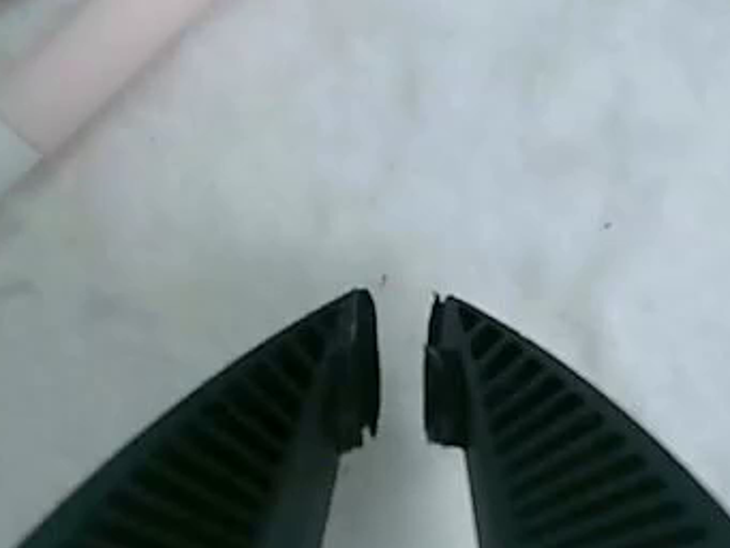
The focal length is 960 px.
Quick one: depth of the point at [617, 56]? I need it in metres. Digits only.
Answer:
0.163
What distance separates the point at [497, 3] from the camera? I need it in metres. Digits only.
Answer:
0.165
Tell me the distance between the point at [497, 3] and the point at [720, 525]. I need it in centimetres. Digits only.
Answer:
10.3
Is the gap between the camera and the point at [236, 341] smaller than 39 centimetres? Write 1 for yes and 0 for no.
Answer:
1
